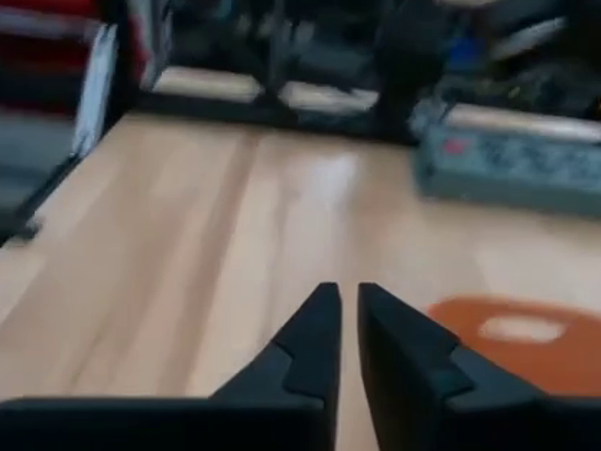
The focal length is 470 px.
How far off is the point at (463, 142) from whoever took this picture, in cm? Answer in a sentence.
Measured from the camera, the point at (463, 142) is 55.3 centimetres away.
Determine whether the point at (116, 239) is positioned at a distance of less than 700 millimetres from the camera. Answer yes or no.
yes
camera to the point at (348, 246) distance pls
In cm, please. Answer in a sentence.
In this image, the depth of the point at (348, 246) is roughly 43.5 centimetres.
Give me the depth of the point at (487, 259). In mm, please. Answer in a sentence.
Seen from the camera, the point at (487, 259) lies at a depth of 442 millimetres.
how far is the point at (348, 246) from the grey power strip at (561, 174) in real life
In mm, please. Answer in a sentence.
The 3D distance between the grey power strip at (561, 174) and the point at (348, 246) comes to 272 millimetres.
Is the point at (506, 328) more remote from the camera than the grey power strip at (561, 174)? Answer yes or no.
no
